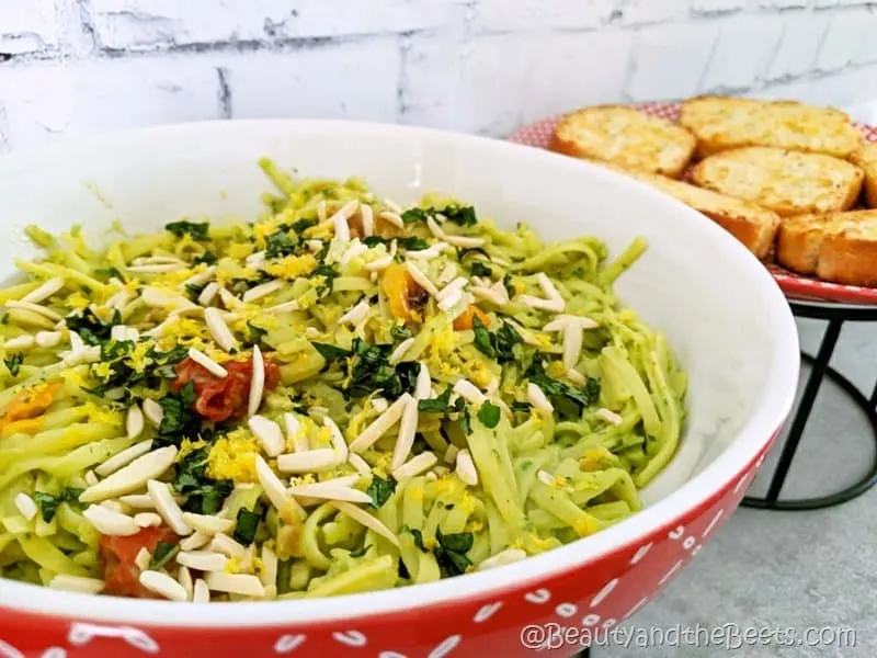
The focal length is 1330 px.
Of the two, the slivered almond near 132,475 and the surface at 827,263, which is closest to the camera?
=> The slivered almond near 132,475
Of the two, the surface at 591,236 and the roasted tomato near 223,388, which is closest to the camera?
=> The roasted tomato near 223,388
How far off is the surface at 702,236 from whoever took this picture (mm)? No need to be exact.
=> 372 mm
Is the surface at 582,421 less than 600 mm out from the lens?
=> Yes
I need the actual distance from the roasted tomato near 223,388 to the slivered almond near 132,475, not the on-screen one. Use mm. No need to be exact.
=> 32 mm
